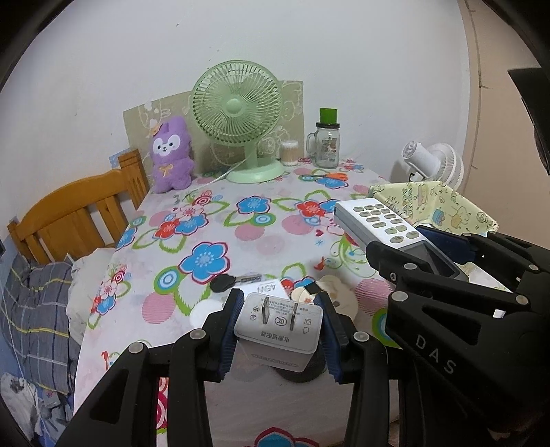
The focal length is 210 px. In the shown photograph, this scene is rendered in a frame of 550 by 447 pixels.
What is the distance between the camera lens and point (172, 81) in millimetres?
446

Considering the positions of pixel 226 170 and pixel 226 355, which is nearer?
pixel 226 355

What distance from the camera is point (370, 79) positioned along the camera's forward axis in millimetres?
570

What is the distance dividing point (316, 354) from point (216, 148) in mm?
646

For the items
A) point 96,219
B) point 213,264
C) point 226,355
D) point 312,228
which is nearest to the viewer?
point 226,355

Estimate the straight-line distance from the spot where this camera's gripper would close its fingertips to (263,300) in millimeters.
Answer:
29

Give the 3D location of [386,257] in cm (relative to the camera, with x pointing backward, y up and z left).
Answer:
(-11.6, -1.0, -6.6)

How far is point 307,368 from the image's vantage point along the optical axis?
176mm

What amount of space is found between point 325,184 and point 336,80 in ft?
1.396

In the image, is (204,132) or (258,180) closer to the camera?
(204,132)

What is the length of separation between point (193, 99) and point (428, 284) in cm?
52.4

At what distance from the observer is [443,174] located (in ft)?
1.975

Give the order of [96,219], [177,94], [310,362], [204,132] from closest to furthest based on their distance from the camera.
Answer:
1. [310,362]
2. [204,132]
3. [177,94]
4. [96,219]

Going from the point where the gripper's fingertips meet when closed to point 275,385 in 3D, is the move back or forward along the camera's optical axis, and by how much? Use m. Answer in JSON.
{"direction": "forward", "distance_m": 0.041}

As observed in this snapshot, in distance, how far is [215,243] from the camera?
35.0cm

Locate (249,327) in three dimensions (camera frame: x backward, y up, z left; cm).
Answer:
(-9.2, -4.0, 1.3)

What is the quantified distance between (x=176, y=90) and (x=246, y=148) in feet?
1.010

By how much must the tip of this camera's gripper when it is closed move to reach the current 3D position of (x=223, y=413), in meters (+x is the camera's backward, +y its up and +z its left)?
(-0.016, -0.130, 0.051)

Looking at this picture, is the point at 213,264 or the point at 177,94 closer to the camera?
the point at 213,264

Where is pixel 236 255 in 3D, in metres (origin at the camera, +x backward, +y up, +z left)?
(-0.324, -0.024, 0.064)

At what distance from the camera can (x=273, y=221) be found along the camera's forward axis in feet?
1.285

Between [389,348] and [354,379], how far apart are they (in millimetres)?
20

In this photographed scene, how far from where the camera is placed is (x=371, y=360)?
0.061 metres

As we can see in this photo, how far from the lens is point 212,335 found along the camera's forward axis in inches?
3.05

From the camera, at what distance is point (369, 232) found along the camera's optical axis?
13.9 cm

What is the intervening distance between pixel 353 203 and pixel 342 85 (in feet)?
2.221

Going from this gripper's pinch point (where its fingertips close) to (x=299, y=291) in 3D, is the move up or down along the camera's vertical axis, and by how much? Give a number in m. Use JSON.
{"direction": "down", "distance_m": 0.028}
